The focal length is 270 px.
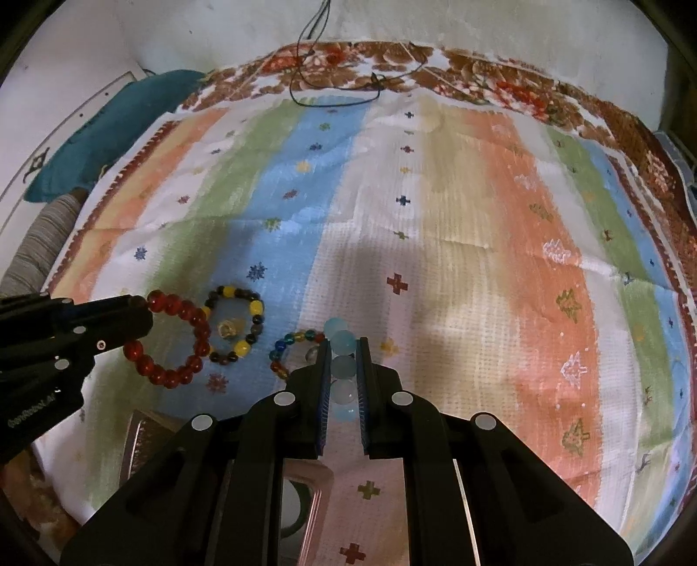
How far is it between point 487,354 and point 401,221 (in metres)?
0.156

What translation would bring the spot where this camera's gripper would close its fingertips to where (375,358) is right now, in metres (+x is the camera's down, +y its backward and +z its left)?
(0.021, -0.071, -0.021)

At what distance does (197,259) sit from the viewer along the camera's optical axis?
0.274 metres

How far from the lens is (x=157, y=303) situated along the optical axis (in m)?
0.126

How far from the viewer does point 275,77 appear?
1.837ft

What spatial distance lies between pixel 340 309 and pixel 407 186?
0.571ft

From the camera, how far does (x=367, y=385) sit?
0.279 feet

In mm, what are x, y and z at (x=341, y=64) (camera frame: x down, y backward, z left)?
(-610, -558, 16)

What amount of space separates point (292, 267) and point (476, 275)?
0.175 metres

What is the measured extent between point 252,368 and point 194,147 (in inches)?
18.41

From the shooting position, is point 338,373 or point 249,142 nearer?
point 338,373

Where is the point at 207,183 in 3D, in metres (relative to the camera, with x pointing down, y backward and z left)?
(-0.154, -0.349, 0.214)

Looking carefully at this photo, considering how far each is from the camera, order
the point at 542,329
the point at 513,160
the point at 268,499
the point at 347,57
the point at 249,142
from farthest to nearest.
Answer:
the point at 347,57, the point at 249,142, the point at 513,160, the point at 542,329, the point at 268,499

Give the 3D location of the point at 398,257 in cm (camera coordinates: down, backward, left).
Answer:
(-2.5, -24.6, -4.8)

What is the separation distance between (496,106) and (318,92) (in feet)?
1.345

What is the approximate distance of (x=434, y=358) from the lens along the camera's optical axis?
198 mm

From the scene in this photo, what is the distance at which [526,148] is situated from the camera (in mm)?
351

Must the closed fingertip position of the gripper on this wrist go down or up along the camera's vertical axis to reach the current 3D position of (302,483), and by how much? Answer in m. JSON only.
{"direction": "down", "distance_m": 0.107}

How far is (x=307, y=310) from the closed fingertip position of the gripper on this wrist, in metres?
0.109

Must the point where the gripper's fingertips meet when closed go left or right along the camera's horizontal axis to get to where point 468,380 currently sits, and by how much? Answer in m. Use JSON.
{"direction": "right", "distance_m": 0.094}

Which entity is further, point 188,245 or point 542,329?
point 188,245

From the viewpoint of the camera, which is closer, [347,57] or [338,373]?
[338,373]

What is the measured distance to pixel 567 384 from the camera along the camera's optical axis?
0.170 m

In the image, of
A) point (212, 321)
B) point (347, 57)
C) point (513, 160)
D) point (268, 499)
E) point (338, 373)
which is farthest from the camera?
point (347, 57)

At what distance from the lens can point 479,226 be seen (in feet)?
0.859

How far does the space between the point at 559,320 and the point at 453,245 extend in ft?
0.442

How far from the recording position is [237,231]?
0.947ft
